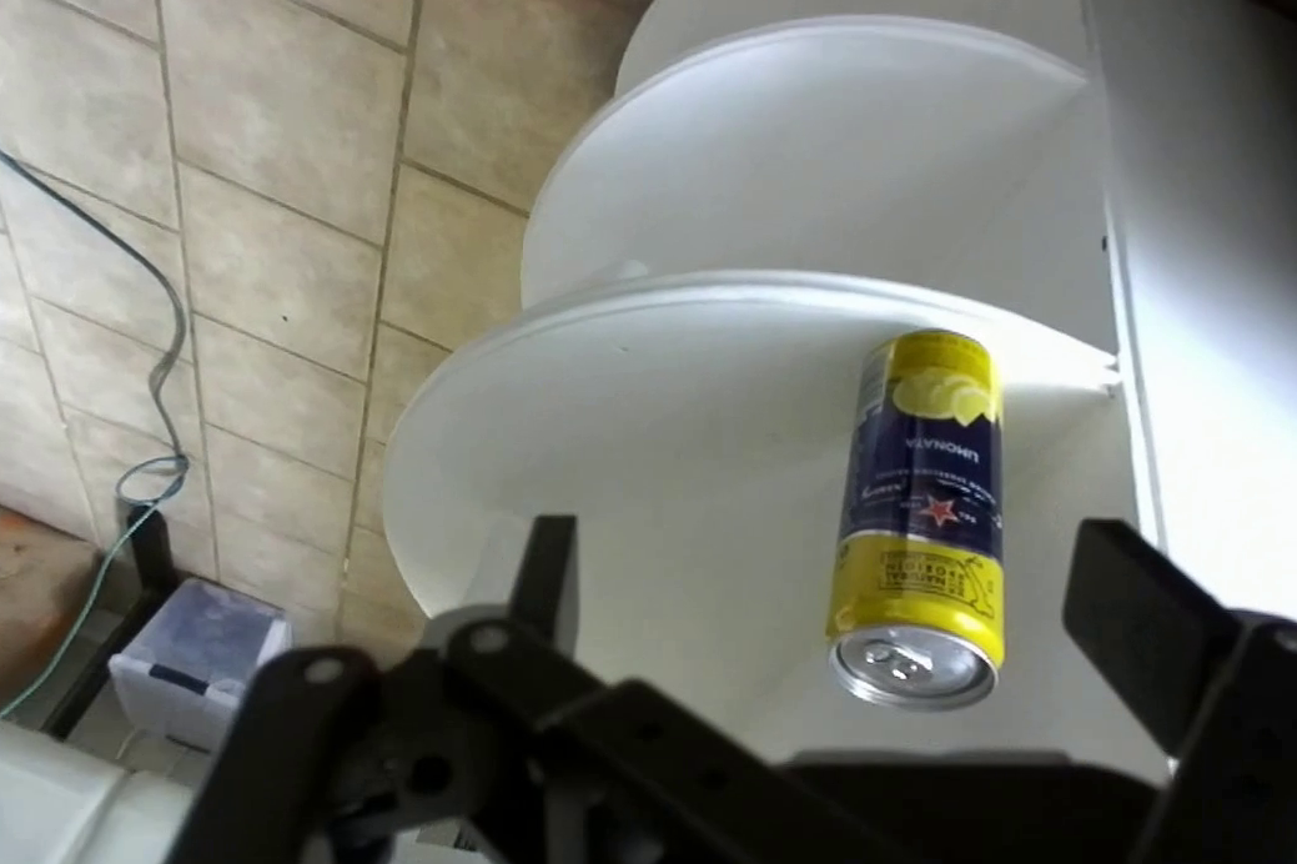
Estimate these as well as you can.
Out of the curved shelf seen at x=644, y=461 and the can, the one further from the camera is the curved shelf.
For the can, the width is 5.4cm.
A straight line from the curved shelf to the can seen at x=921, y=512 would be 20.2cm long.
